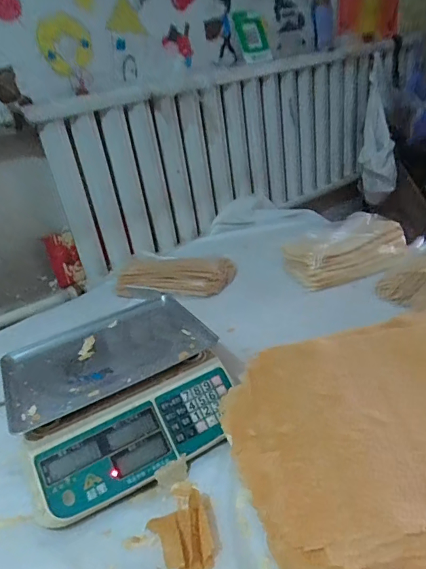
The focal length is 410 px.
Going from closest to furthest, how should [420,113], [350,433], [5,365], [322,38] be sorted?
[350,433], [5,365], [322,38], [420,113]

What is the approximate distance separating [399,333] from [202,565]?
398 millimetres

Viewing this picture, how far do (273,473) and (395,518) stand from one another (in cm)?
12.3

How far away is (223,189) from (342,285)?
56.0 cm

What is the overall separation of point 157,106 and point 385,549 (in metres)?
1.15

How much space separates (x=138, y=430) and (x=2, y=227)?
77.2 cm

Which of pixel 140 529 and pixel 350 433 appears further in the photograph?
pixel 140 529

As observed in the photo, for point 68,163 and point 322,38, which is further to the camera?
point 322,38

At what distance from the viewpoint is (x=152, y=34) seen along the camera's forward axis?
114.8cm

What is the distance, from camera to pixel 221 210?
137.1 centimetres

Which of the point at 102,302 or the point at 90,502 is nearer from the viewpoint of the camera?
the point at 90,502

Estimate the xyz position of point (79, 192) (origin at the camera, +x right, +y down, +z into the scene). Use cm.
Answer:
(-36.8, -25.4, 113.2)

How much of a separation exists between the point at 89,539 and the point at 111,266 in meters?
0.81

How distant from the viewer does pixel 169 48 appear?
118.5 cm

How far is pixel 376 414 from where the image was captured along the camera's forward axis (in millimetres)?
472

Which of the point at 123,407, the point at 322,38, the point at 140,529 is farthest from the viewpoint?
the point at 322,38

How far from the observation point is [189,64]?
1.21m

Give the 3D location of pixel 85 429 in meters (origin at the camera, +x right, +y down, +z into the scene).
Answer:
(-0.180, 0.205, 0.580)

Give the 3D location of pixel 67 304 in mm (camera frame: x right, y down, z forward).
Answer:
(-406, 56, 1145)

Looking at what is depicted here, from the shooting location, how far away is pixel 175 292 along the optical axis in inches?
40.63

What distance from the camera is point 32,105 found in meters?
1.01

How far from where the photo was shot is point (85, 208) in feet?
3.78

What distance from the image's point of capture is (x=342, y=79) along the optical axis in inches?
60.23
